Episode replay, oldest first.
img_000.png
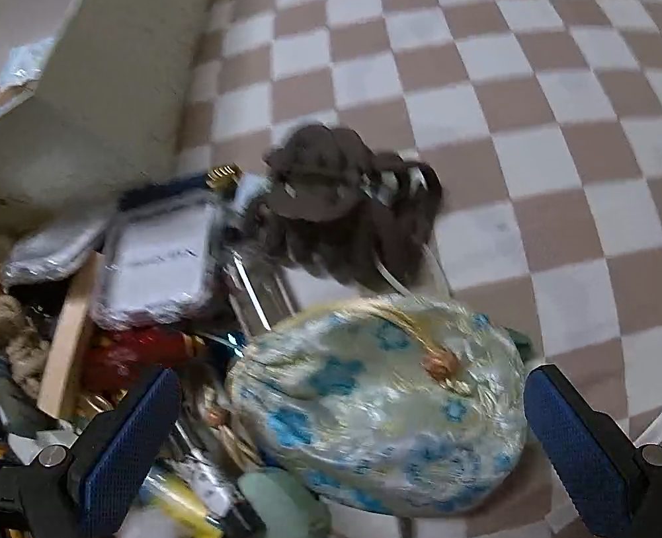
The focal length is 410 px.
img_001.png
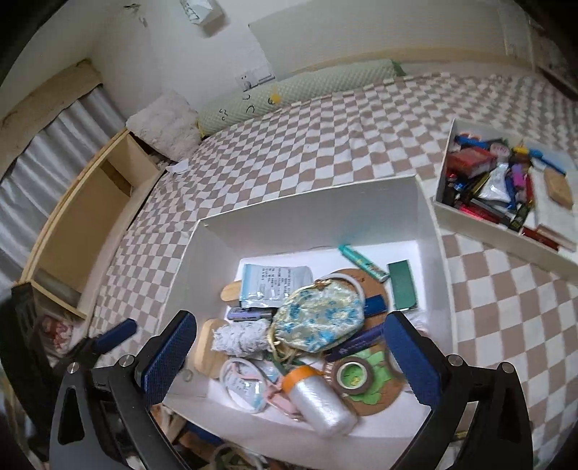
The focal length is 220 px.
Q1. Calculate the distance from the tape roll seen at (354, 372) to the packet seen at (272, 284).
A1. About 149 mm apart.

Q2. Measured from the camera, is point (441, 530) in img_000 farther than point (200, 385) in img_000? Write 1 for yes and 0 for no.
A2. 0

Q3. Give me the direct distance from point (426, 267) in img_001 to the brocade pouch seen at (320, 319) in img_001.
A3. I get 129 mm.

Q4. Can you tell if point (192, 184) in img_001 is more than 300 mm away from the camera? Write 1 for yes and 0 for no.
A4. 1

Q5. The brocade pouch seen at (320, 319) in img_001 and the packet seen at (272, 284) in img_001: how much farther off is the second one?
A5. 74 mm behind.

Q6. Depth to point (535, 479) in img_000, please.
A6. About 139 mm from the camera.

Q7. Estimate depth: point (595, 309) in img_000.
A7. Its depth is about 156 mm.

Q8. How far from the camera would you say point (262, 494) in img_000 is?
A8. Roughly 136 mm from the viewpoint.

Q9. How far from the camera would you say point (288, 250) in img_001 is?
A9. The camera is 338 mm from point (288, 250) in img_001.

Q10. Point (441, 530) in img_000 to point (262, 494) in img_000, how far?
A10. The distance is about 77 mm.

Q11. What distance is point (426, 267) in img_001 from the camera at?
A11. About 212 mm.

